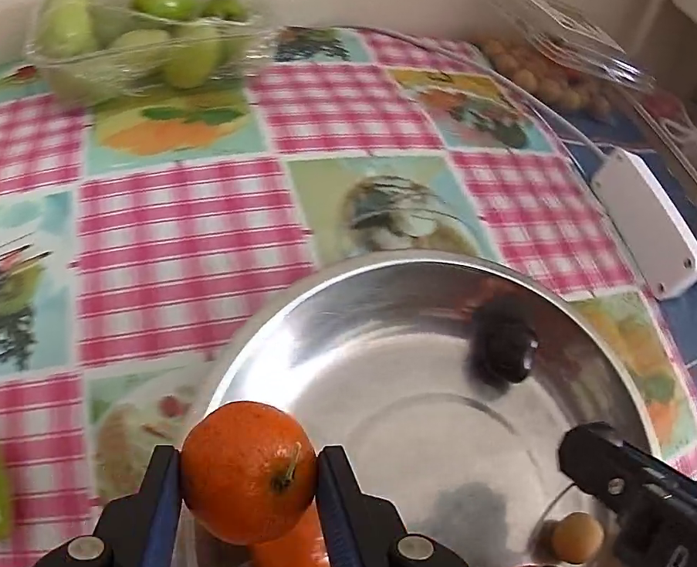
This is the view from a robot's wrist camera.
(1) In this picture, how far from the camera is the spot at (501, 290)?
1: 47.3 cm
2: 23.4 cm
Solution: 2
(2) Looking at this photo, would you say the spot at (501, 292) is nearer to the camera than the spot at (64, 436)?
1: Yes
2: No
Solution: 2
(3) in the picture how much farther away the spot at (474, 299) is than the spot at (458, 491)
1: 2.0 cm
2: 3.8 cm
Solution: 2
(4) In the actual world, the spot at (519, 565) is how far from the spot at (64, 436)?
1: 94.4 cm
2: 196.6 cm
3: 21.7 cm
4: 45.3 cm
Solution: 3
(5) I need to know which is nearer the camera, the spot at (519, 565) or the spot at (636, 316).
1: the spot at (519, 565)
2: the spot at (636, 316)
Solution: 1
